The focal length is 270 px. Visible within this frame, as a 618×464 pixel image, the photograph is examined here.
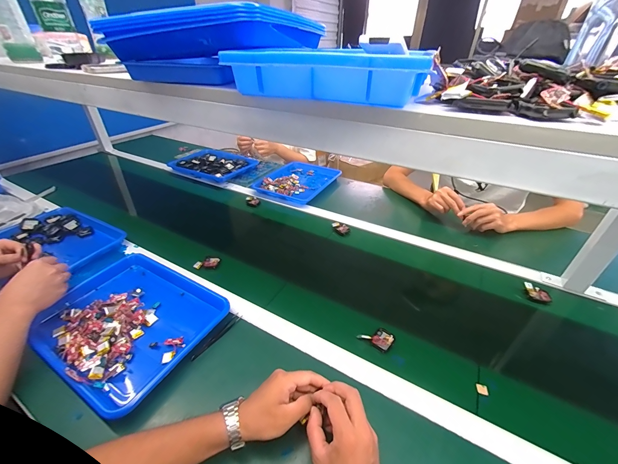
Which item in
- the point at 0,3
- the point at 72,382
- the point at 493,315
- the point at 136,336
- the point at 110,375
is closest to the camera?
the point at 72,382

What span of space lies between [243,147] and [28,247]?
33.65 inches

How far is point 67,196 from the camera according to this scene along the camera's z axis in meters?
1.019

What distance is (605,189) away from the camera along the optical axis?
0.724ft

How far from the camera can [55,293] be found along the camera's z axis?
508 millimetres

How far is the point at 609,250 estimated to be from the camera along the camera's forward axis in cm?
55.1

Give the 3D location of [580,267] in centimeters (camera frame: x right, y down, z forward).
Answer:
(58.8, 7.8, 59.4)

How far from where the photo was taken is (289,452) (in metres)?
0.382

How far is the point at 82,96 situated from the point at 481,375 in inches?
34.66

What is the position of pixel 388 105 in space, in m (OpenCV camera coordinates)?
(0.078, -0.124, 0.268)

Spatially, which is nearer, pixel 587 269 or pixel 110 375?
pixel 110 375

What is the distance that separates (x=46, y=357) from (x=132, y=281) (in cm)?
19.8

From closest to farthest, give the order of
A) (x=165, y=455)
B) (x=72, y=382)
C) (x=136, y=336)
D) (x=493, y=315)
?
(x=165, y=455) < (x=72, y=382) < (x=136, y=336) < (x=493, y=315)

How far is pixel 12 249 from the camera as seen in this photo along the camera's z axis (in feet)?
1.882

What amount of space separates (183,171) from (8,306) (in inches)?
30.21

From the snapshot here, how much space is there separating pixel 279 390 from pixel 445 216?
76.1 centimetres

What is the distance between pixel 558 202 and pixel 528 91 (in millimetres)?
802

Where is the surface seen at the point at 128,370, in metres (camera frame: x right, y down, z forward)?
(-0.305, 0.233, 0.463)

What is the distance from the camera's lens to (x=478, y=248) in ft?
2.664

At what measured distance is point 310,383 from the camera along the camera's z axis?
0.385 m

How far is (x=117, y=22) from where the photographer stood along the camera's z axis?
33.3 cm

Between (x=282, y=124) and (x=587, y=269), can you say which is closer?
(x=282, y=124)

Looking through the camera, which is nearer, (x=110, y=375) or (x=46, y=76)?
(x=110, y=375)
